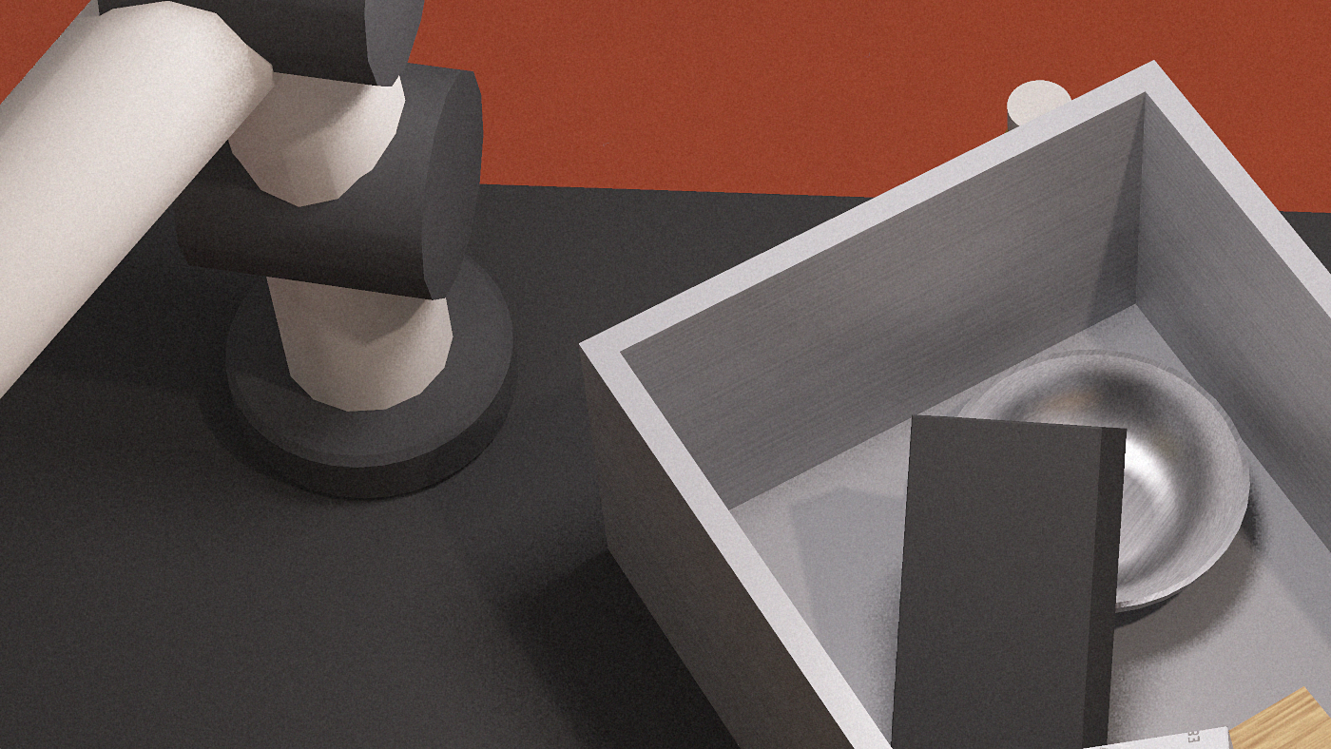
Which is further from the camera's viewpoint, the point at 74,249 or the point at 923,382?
the point at 923,382

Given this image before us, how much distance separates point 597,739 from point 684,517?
0.16 m

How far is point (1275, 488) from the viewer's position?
1994 millimetres

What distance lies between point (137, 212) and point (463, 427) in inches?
11.53

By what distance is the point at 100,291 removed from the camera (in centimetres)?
210.8

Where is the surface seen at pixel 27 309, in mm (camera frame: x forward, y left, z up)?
(1756, 265, 27)

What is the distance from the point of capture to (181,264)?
211.4cm

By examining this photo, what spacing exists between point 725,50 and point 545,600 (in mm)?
1062

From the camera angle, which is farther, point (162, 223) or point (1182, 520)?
point (162, 223)

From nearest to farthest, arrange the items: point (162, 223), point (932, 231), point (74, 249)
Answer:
1. point (74, 249)
2. point (932, 231)
3. point (162, 223)

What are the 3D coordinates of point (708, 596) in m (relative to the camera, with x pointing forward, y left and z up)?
(1.855, -0.019, -0.097)

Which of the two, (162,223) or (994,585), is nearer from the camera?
(994,585)

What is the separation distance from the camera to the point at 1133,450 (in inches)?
78.93

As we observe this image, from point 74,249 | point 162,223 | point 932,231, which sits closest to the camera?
point 74,249

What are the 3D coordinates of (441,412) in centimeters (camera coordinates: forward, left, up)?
(201.1, 10.6, -1.8)

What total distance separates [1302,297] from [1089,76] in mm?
1109

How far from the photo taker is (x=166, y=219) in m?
2.13

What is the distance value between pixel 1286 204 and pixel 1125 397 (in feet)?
2.99

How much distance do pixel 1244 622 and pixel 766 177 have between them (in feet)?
3.36

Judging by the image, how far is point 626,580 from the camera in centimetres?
199.2

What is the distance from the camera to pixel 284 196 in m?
1.87

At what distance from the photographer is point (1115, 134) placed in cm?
193.6

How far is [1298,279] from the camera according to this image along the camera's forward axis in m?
1.86
